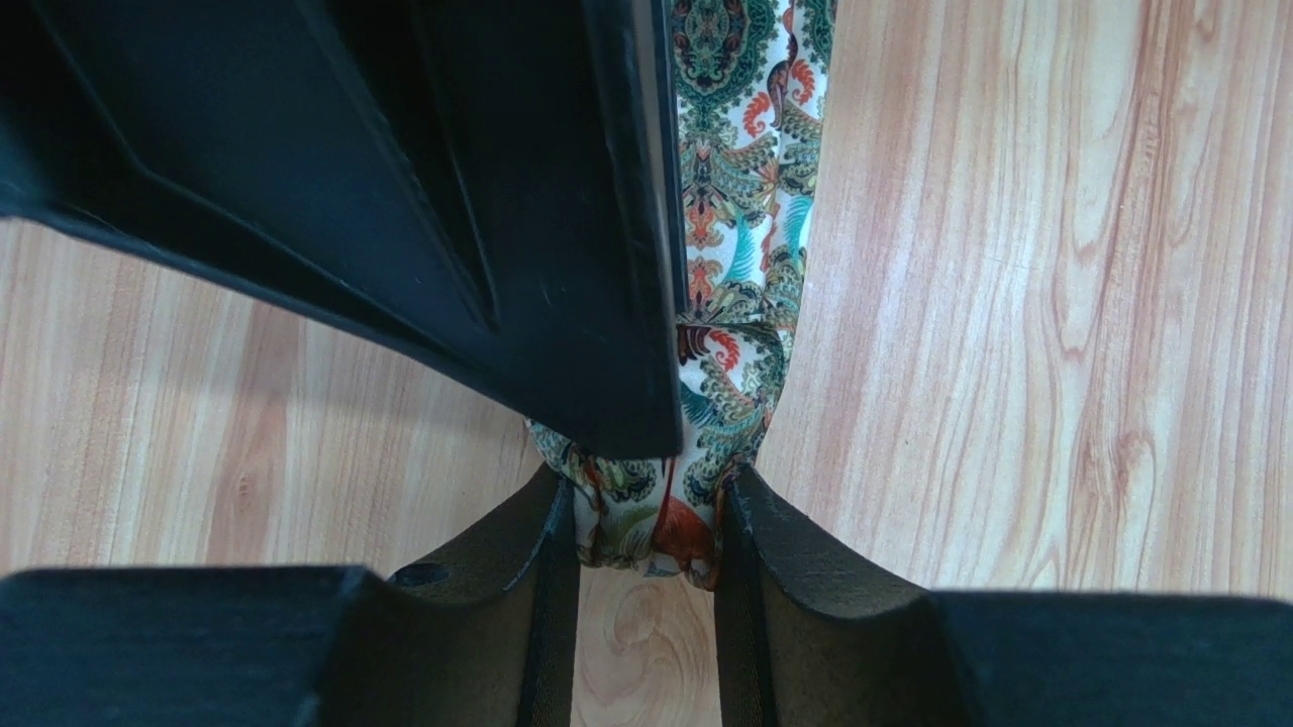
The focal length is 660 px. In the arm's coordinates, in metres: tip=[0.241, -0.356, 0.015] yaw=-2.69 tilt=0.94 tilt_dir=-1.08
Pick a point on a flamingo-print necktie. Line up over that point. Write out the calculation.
Flamingo-print necktie: pixel (752, 43)
Spot straight below the gripper: (652, 453)
Gap right in the image ≈ 0.018 m
Gap up in the image ≈ 0.072 m
Image right, in the arm's axes = (cos(yaw), sin(yaw)) = (cos(-2.69), sin(-2.69)) = (-0.900, -0.436)
Image up, in the arm's axes = (-sin(yaw), cos(yaw)) = (0.436, -0.900)
Move = gap right × image right + gap up × image up = 0.018 × (-0.900, -0.436) + 0.072 × (0.436, -0.900) = (0.015, -0.073) m
Target = tip + move = (0.241, -0.356) + (0.015, -0.073) = (0.256, -0.429) m
Distance to move = √(0.015² + (-0.073)²) = 0.075 m
Already lined up (within 0.02 m)? 0.075 ≥ 0.02, so no
